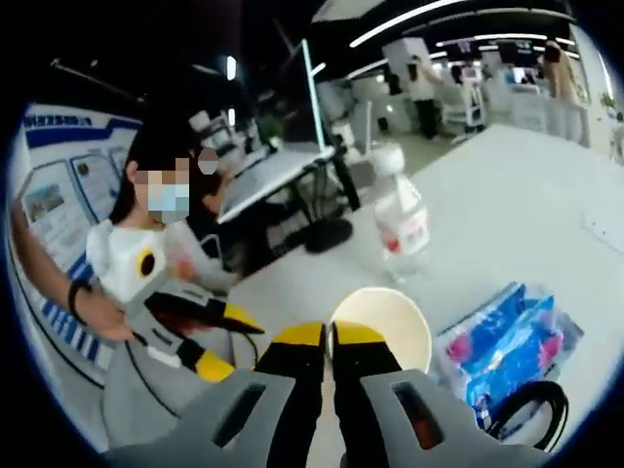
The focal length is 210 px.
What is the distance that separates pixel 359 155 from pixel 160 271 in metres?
1.594

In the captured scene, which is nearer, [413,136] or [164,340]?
[164,340]

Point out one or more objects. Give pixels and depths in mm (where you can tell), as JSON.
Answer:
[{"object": "person", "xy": [158, 211]}, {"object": "cup", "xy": [382, 327], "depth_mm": 116}]

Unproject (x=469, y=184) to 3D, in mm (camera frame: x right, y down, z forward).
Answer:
(327, -98, 364)

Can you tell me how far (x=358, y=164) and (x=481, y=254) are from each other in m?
1.431

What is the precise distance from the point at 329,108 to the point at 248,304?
442.2 centimetres

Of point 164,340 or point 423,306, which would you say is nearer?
point 164,340

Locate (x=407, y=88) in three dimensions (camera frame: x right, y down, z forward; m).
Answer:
(1.280, -2.095, 2.361)

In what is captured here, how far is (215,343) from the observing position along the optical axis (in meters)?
0.283

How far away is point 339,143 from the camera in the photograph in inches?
20.45

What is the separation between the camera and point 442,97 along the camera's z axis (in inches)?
80.30

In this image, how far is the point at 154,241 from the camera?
146mm

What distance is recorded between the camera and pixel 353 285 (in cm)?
29.5

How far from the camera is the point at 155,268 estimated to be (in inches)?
5.90

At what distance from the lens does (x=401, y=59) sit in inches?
98.02

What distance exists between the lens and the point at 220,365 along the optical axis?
134 millimetres

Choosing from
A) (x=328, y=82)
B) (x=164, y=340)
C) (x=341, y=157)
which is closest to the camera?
(x=164, y=340)

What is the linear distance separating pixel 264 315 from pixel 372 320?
24.0 centimetres
